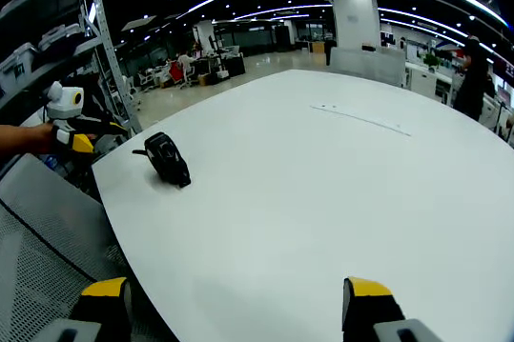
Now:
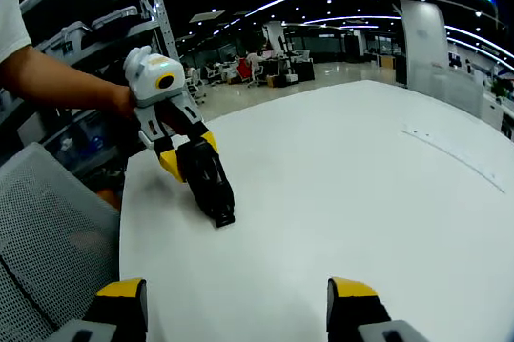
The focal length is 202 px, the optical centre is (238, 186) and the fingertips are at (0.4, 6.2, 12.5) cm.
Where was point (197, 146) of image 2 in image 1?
[160, 139]
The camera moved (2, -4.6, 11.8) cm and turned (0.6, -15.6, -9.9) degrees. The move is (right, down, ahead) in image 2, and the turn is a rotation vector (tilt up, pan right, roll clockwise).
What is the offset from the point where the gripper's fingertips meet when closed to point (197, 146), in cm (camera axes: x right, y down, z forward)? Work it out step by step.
In image 1: (160, 139)
Lens distortion: too large to triangulate
Depth by eye ≈ 23.5 cm
Right of the camera ≈ -4.9 cm
Down from the camera ≈ -4.9 cm
Offset = (right, down, depth) - fingertips = (-4.9, -4.9, 23.5) - (0.4, 6.2, 12.5) = (-5.3, -11.1, 11.0) cm
Between the fingers? no
